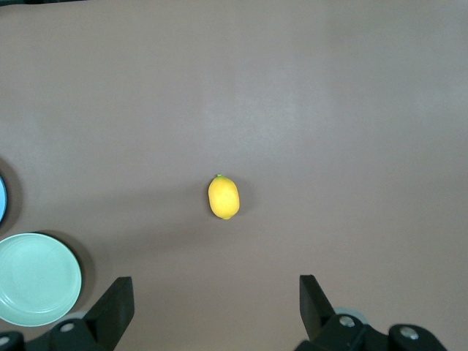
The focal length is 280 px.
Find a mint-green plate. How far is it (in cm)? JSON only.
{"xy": [36, 277], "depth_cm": 58.5}
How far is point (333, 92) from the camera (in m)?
0.600
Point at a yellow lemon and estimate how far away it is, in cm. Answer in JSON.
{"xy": [224, 197], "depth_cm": 54.6}
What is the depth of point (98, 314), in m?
0.113
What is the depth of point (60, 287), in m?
0.588
